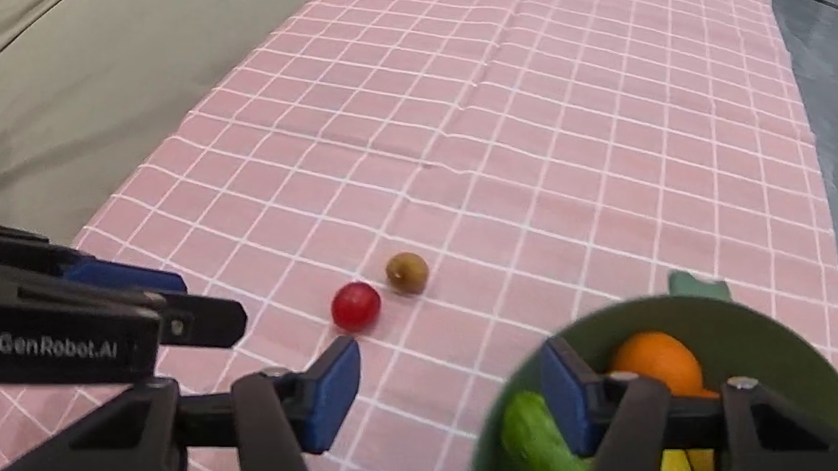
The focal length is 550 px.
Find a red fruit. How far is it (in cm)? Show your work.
Pixel: (355, 306)
Edge pixels: (335, 293), (375, 320)
Apparent span = √((375 − 335)² + (320 − 293)²) = 48 px
Real span ≈ 2.8 cm
Depth = focal length × real span / apparent span = 550 × 2.8 / 48 = 32.1 cm
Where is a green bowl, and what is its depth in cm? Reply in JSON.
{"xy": [733, 339], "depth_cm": 24.2}
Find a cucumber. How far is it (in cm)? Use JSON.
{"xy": [532, 440], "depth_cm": 19.7}
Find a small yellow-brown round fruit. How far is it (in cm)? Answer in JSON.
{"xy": [407, 274], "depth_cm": 33.2}
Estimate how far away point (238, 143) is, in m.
0.44
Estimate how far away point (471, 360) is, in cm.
31.2
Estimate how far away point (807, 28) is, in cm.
152.0
